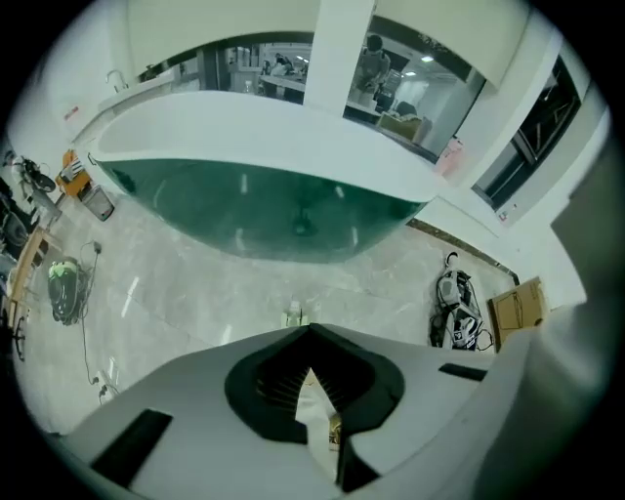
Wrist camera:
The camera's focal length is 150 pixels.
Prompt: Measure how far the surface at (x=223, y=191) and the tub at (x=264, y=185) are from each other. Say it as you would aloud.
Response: Nine centimetres.

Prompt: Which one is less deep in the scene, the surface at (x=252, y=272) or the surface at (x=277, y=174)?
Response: The surface at (x=277, y=174).

